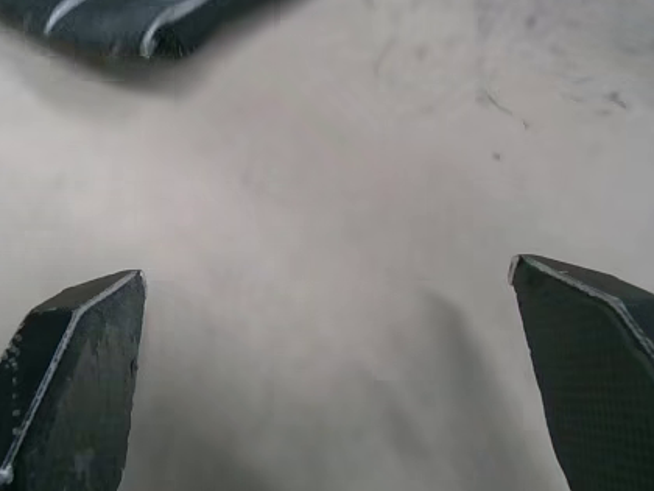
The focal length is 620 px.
### What's the z-distance of the point at (443, 226) from the camera (cm)?
roughly 13.1 cm

### Which is at a greater distance from the camera, the point at (187, 17) or the point at (61, 190)?
the point at (187, 17)

### farther from camera: the point at (298, 113) than the point at (645, 69)?
nope

### Between the point at (187, 17) and the point at (2, 100), how far is it (cm)?
roughly 5.0 cm

